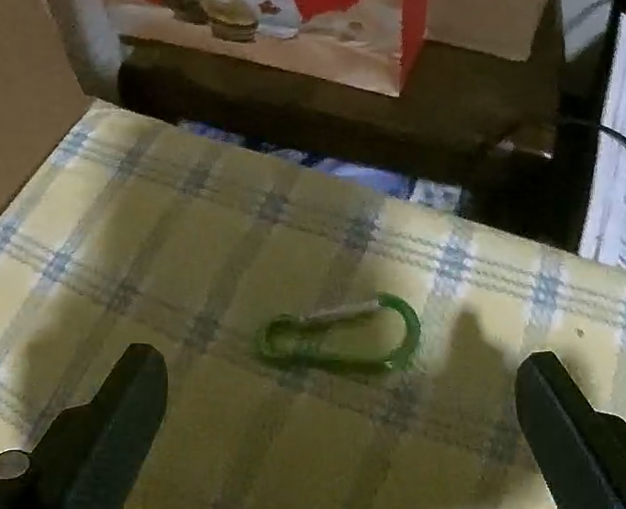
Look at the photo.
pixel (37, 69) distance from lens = 7.0 inches
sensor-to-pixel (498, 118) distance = 17.5 inches
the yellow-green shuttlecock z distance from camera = not visible
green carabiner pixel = (342, 316)
